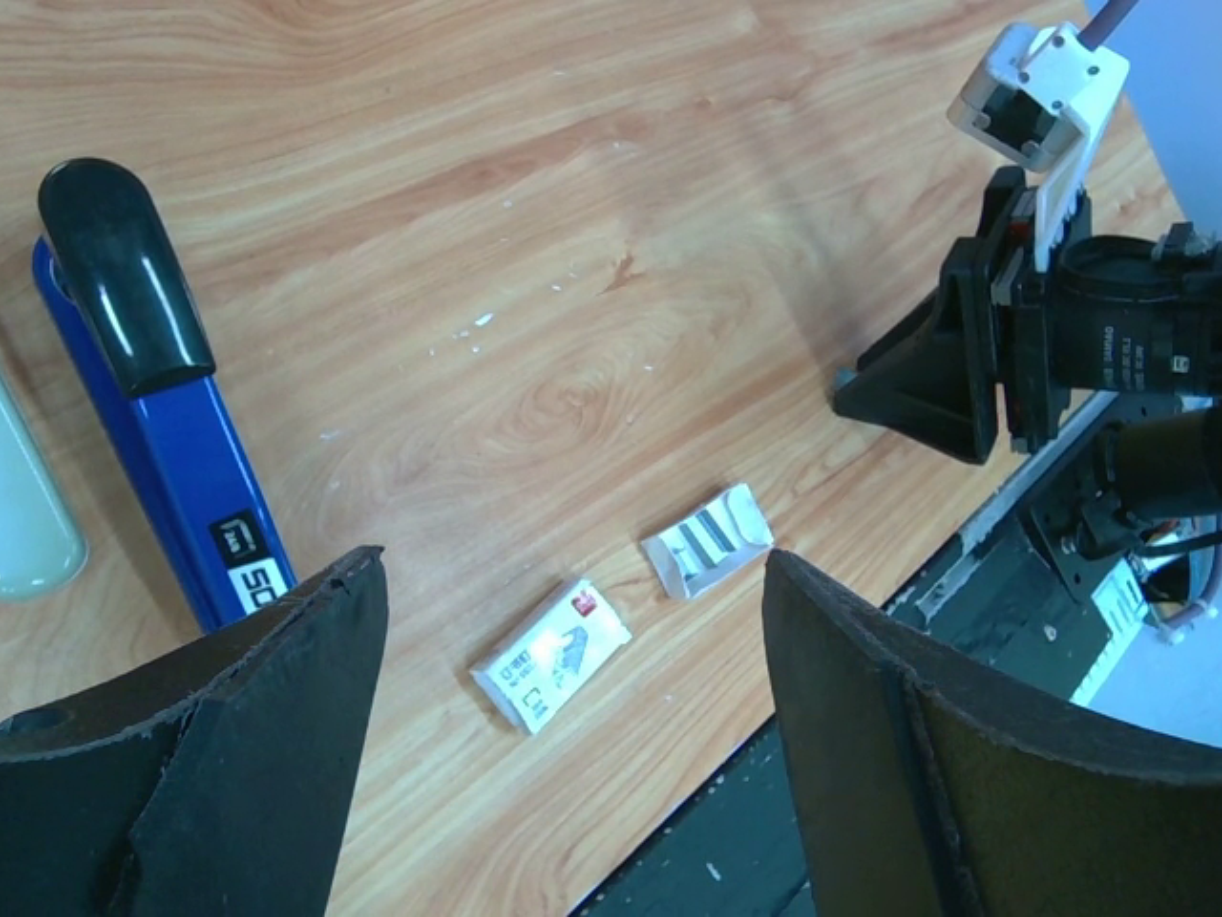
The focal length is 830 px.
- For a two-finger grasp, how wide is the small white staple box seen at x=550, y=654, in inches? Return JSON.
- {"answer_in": 1.3}
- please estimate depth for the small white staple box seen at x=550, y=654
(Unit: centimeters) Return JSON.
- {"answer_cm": 30.2}
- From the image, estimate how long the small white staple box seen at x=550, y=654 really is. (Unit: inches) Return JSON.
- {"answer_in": 2.2}
